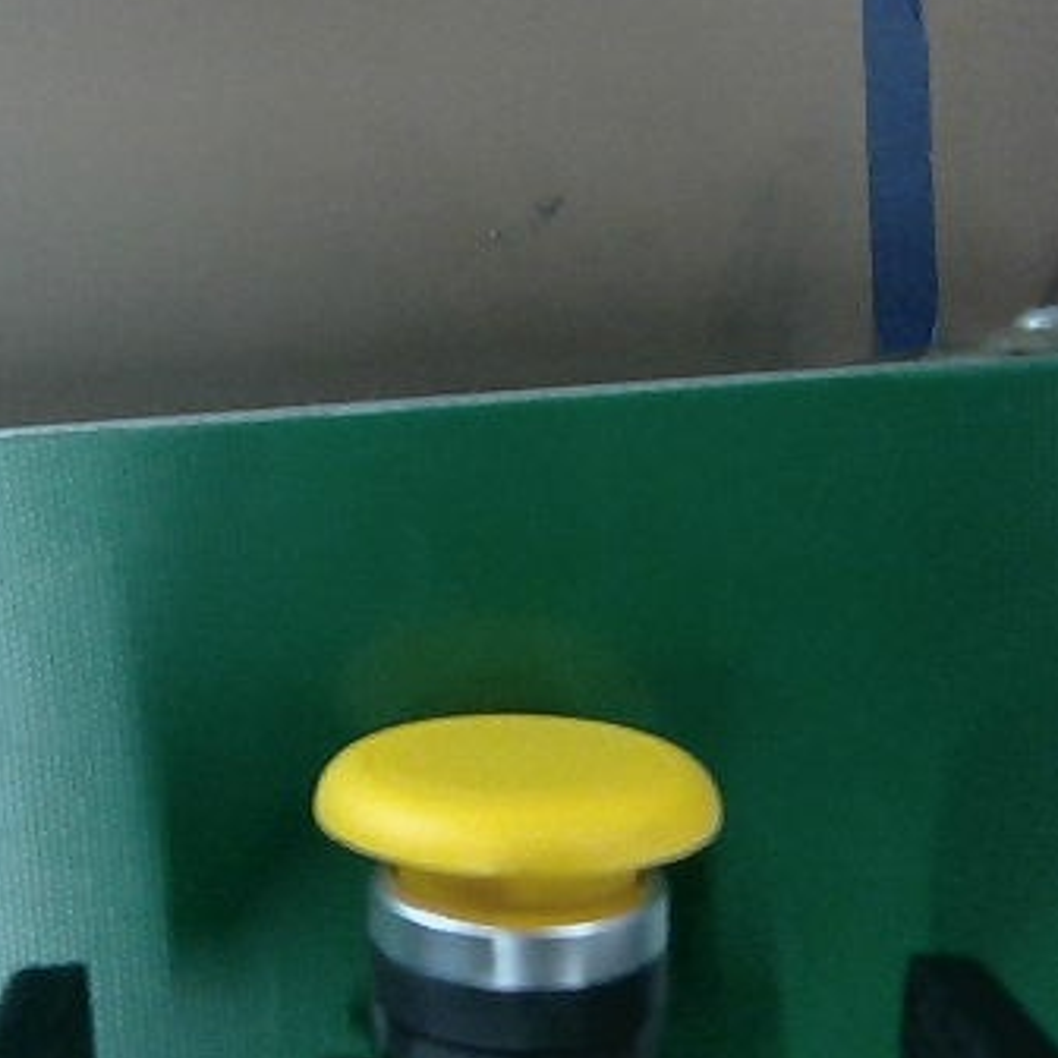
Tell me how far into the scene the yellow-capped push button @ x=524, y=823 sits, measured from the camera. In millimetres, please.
approx. 143mm
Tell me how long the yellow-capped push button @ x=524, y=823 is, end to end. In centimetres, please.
approx. 4.1cm
